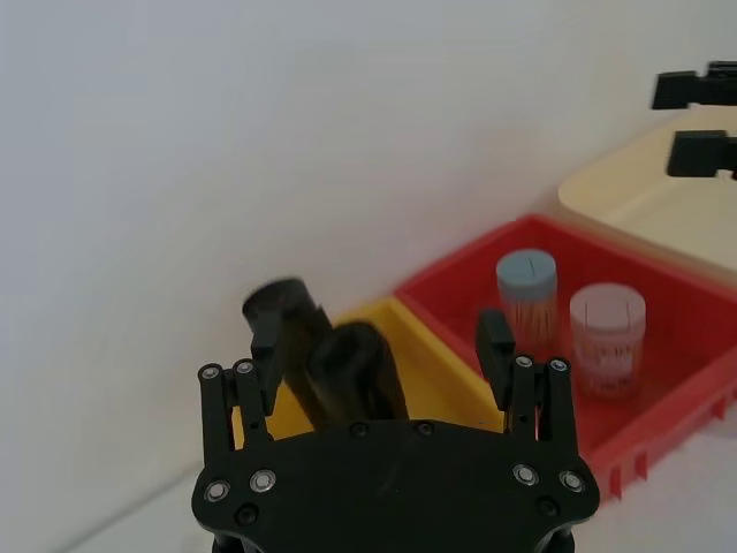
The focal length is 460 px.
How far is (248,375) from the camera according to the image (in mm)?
150

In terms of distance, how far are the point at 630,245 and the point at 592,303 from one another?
99mm

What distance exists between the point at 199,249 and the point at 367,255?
0.489 feet

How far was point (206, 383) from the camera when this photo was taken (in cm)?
14.9

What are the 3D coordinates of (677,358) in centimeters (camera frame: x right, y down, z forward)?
(25.2, 6.6, 36.4)

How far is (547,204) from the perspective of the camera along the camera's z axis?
51.7 cm

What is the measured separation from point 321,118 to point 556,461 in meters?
0.31

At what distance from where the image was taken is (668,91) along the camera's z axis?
0.23 m

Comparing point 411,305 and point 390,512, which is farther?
point 411,305

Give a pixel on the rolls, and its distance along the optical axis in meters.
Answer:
(352, 368), 0.241 meters

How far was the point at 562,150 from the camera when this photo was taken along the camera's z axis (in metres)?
0.50

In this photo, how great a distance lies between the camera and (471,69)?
0.41m

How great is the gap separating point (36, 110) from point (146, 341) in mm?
166

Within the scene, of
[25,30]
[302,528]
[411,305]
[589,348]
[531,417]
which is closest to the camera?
[302,528]

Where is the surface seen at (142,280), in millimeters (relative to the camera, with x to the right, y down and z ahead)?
(-160, 2, 321)

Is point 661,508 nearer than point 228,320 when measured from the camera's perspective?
Yes

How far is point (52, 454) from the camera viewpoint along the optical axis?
32.8cm

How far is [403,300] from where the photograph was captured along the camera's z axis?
1.416 ft
